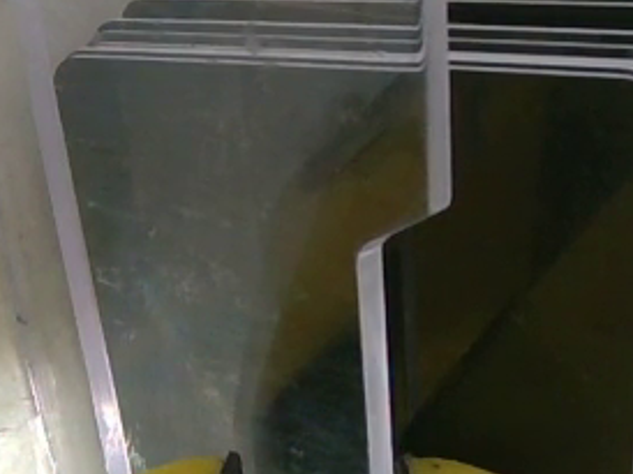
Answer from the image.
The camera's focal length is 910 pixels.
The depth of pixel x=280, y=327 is 3 inches.
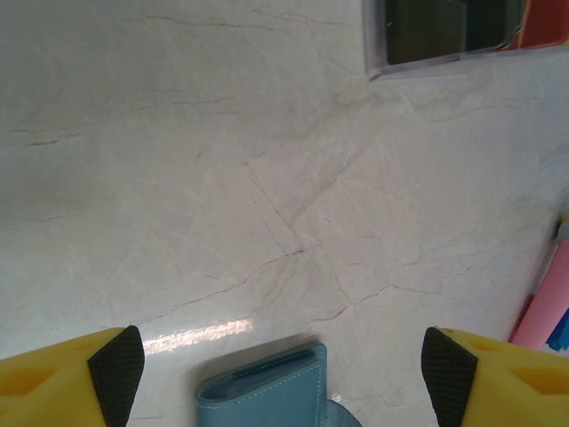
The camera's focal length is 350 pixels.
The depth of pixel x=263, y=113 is 7 inches.
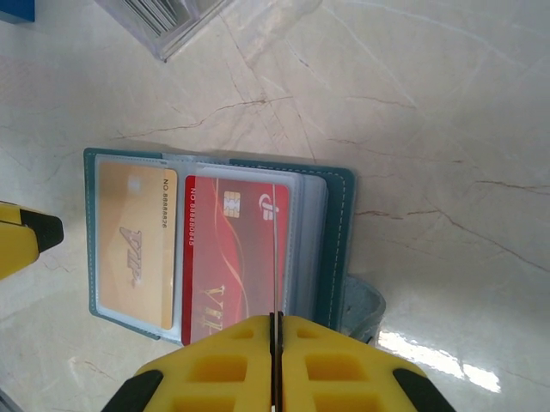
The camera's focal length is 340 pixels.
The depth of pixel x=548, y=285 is 4 inches.
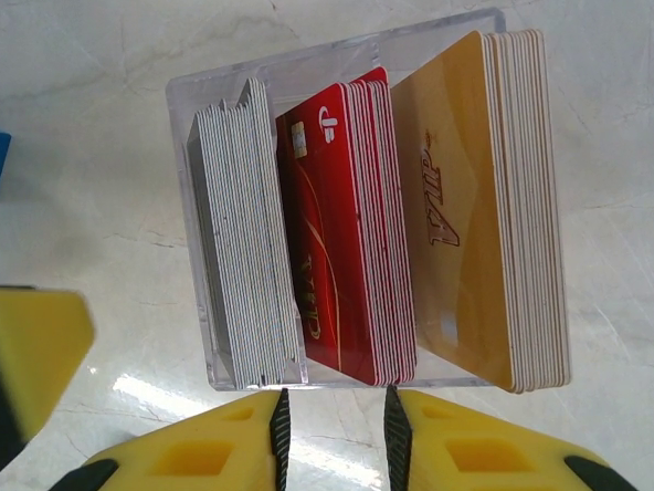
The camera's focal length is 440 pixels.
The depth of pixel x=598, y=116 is 7 inches.
